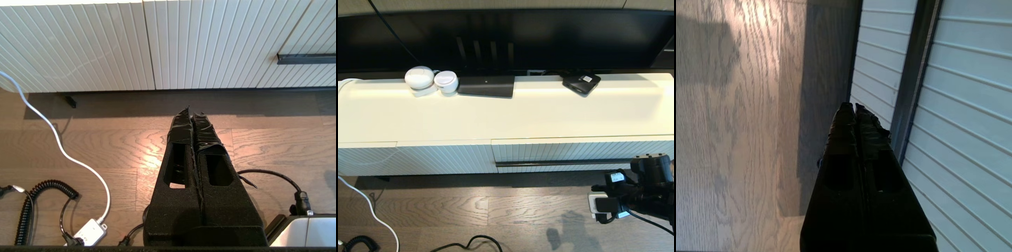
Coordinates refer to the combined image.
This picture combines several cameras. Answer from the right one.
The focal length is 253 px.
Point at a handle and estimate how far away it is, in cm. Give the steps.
Location: (915, 63)
Endpoints: (902, 70), (924, 75)
Apparent span = sqrt((924 - 902)^2 + (75 - 70)^2) = 23 px
Actual span ≈ 2.3 cm
Depth = focal length * actual span / apparent span = 253 * 2.3 / 23 = 25.3 cm
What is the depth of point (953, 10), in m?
0.215
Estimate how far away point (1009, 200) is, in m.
0.185
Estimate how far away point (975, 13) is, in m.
0.197
